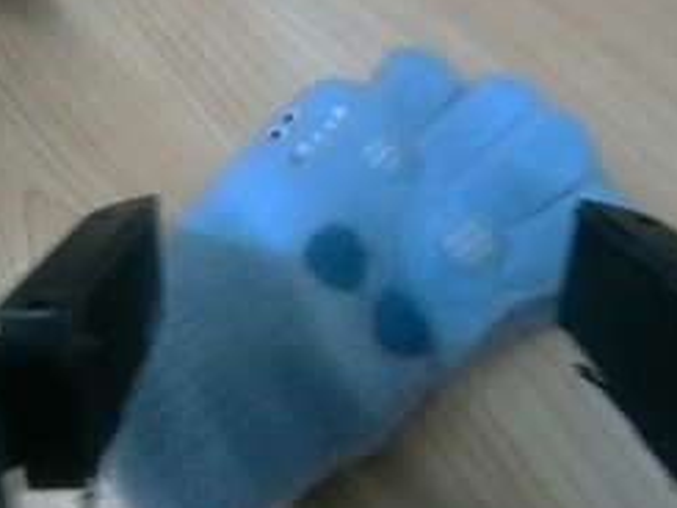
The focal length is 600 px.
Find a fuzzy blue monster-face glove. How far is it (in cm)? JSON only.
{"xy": [366, 255], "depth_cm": 13.4}
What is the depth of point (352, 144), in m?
0.143
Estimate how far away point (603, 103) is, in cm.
16.5
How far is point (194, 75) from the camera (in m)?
0.179
